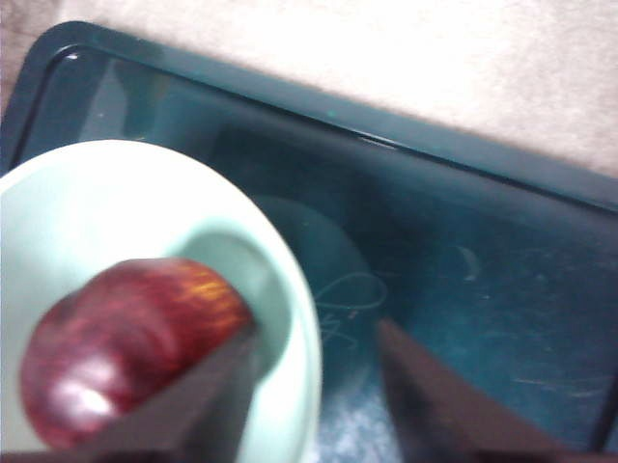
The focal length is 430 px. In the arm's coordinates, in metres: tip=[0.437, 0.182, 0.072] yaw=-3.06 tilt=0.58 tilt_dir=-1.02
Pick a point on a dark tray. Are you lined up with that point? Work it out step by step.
Dark tray: pixel (481, 241)
Going straight down, the gripper lands at: (320, 334)
Error right in the picture ≈ 0.047 m
Error up in the picture ≈ 0.029 m
Picture right, in the arm's axes = (cos(yaw), sin(yaw)) = (cos(-3.06), sin(-3.06)) = (-0.997, -0.082)
Picture up, in the arm's axes = (-sin(yaw), cos(yaw)) = (0.082, -0.997)
Move = error right · picture right + error up · picture up = 0.047 · (-0.997, -0.082) + 0.029 · (0.082, -0.997) = (-0.044, -0.033) m
New position = tip + move = (0.437, 0.182) + (-0.044, -0.033) = (0.393, 0.149) m
Distance to move = √((-0.044)² + (-0.033)²) = 0.055 m
Lined up (within 0.02 m)? 0.055 ≥ 0.02, so no
